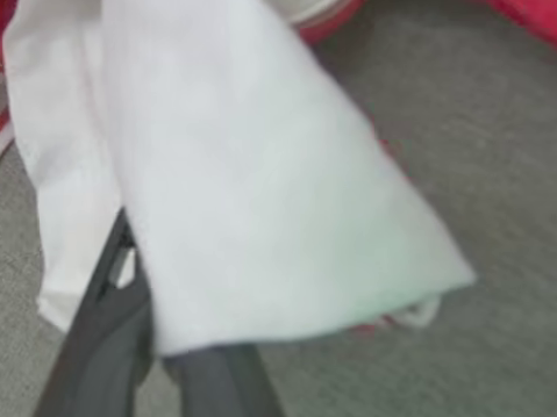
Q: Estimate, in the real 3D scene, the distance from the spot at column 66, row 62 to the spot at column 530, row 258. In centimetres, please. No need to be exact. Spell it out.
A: eleven centimetres
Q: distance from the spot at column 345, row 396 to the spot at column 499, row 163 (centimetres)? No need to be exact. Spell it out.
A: six centimetres
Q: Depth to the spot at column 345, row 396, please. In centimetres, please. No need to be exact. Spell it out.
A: thirteen centimetres
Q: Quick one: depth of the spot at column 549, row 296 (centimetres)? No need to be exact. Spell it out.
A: thirteen centimetres
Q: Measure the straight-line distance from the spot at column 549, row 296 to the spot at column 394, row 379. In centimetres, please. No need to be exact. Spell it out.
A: three centimetres
